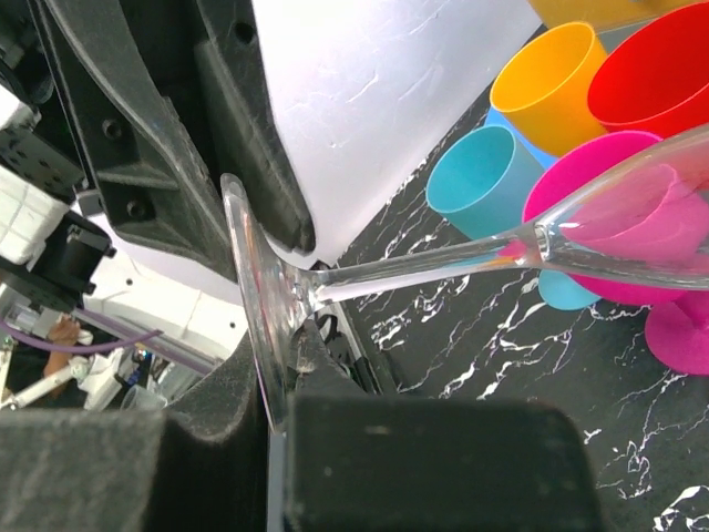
Input: From this vantage point, how far off is the surface at (437,29)? Roughly is fine.
Output: Judging by eye, the surface at (437,29) is 73 cm from the camera.
Input: From this vantage point, how far off is the surface at (678,244)? Roughly is fine.
Output: Judging by eye, the surface at (678,244) is 14 cm from the camera.
Input: From this vantage point, how far off is the surface at (329,339)? Roughly is fine.
Output: Judging by eye, the surface at (329,339) is 70 cm from the camera.
Input: From this vantage point, how far off is the surface at (576,50)? Roughly is fine.
Output: Judging by eye, the surface at (576,50) is 39 cm from the camera.
